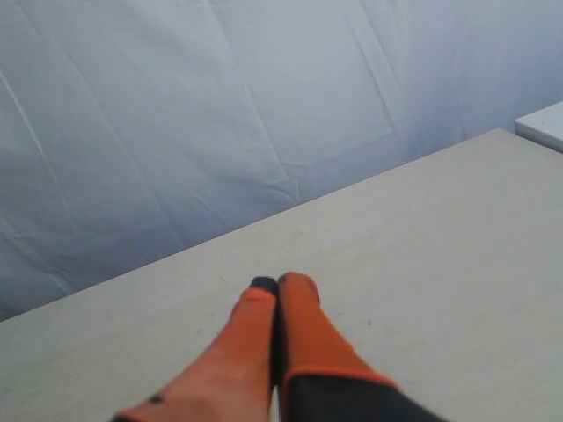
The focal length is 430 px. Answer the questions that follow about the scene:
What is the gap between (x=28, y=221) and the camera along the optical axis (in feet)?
2.82

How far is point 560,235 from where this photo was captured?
1.540ft

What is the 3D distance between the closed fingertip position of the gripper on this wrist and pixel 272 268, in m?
0.49

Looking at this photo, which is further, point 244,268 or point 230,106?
point 230,106

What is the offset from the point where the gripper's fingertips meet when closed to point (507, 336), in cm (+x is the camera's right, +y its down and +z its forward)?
(19.9, 9.4, 26.3)

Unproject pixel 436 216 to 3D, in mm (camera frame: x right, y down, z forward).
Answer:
(208, 33, 579)

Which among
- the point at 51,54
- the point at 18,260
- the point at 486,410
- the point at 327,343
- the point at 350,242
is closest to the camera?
the point at 327,343

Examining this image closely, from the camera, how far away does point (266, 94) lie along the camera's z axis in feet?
2.65

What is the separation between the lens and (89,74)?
74.8cm

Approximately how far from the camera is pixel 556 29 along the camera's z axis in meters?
0.86

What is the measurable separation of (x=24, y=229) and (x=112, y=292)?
29.3cm

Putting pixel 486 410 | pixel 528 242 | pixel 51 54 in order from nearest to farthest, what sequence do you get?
1. pixel 486 410
2. pixel 528 242
3. pixel 51 54

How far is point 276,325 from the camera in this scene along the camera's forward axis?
9.6 cm

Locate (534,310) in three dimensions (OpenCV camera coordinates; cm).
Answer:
(23.0, 10.8, 39.7)

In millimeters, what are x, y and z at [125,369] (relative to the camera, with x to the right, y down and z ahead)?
(-184, 212, 521)

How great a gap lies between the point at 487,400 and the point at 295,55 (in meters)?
0.62

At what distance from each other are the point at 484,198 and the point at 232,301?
359mm

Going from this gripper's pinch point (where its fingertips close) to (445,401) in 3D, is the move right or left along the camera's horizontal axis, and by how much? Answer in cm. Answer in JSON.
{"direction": "right", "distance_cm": 13.3}

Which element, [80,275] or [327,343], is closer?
[327,343]

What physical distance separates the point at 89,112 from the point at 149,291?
0.34 m

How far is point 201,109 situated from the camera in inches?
31.58

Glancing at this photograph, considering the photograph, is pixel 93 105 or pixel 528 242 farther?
pixel 93 105

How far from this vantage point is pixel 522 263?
0.45 meters

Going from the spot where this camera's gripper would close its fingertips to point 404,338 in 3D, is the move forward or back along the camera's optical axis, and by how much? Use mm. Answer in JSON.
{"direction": "forward", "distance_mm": 299}

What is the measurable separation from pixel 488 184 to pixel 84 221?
736 mm

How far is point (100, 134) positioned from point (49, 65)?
13.8 centimetres

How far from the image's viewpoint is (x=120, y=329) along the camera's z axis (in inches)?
23.78
